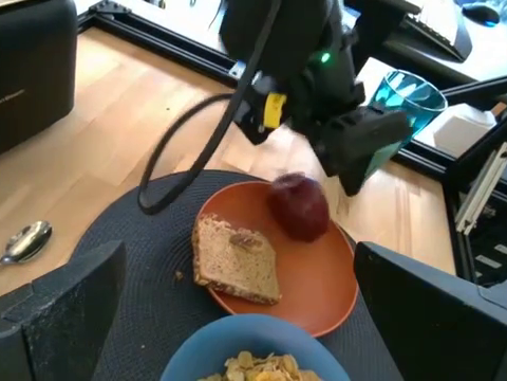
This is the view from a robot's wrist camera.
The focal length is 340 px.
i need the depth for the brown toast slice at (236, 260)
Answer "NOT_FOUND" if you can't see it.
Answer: Roughly 36.7 cm from the viewpoint.
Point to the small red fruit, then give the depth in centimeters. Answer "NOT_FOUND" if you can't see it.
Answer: (299, 205), 38.5 cm
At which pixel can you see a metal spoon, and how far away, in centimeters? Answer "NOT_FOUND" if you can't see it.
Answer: (19, 249), 33.4 cm
